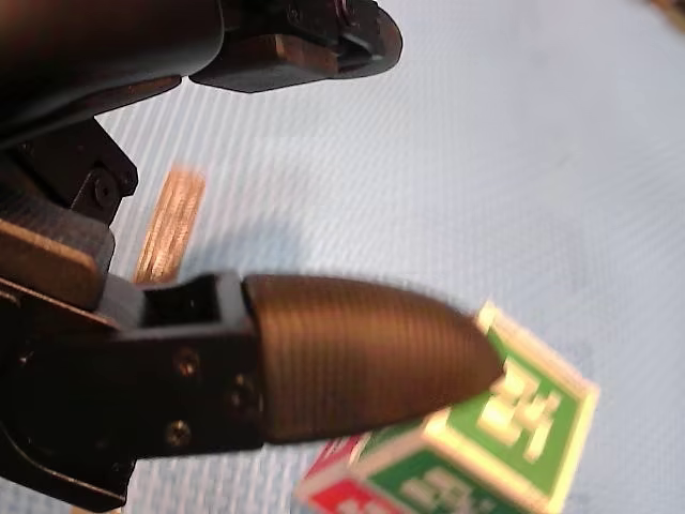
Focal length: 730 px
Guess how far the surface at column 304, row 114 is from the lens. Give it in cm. It's 31.5 centimetres away.
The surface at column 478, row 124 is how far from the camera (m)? Estimated at 0.370 metres.
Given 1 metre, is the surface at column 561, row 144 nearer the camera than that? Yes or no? yes
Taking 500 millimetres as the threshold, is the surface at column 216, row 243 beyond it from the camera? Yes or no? no
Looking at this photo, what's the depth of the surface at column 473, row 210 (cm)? I'd say 33.3 centimetres.
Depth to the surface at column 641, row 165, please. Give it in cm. Estimated at 43.0 centimetres.
